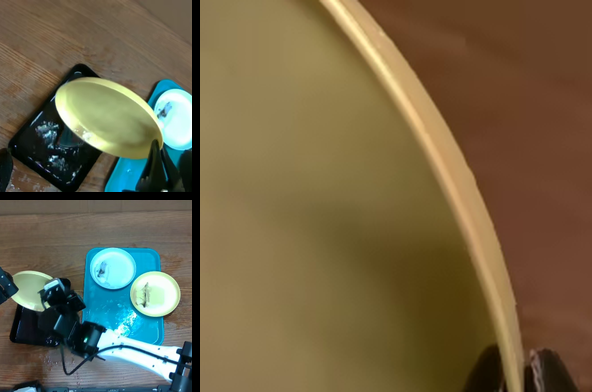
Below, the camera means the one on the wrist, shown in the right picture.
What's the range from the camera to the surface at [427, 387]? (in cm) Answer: roughly 11.5 cm
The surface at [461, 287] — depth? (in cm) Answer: roughly 10.6 cm
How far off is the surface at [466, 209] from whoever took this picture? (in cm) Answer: roughly 9.4 cm
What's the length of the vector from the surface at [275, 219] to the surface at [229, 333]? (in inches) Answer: roughly 1.2 in
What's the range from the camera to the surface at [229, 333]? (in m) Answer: roughly 0.140 m
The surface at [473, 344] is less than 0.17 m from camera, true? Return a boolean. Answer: true
